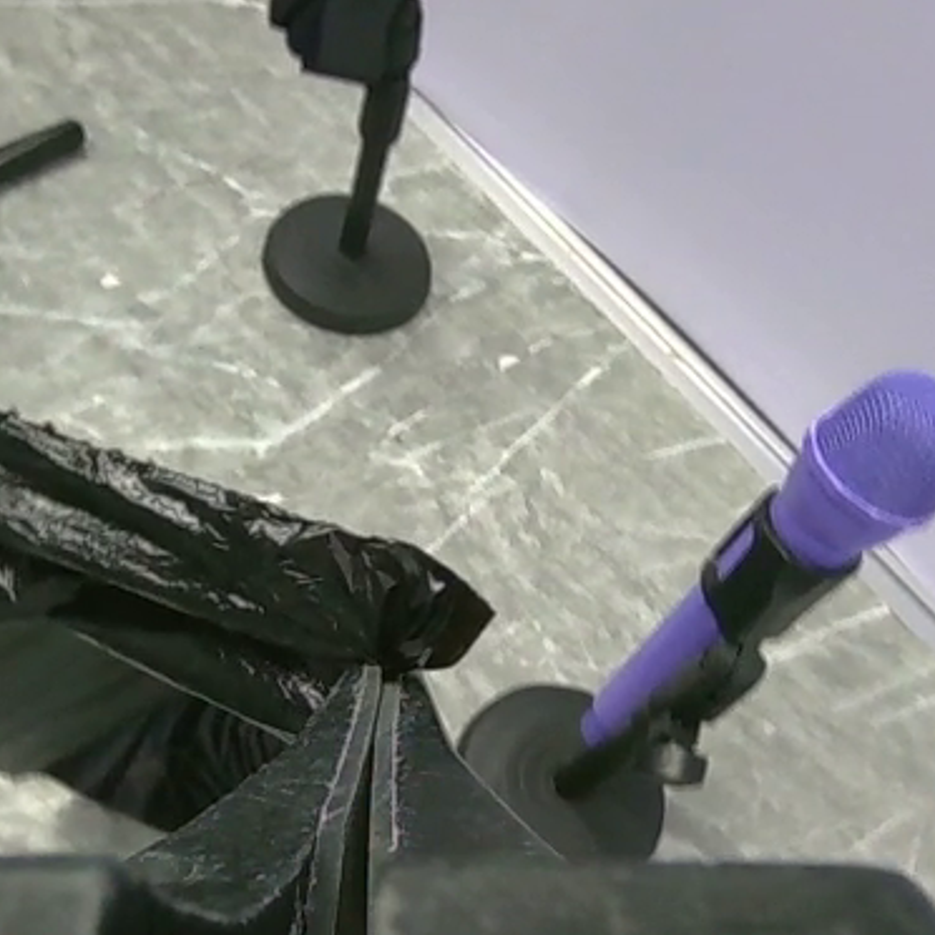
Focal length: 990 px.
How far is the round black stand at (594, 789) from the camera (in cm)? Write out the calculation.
True size ≈ 10.8 cm
Edges: (496, 701), (655, 843)
Size in pixels = √((655 - 496)² + (843 - 701)²) = 213 px
Depth = focal length × true size / size in pixels = 990 × 10.8 / 213 = 50.2 cm
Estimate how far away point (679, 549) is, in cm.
61.0
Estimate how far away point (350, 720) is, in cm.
11.8
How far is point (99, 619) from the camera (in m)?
0.176
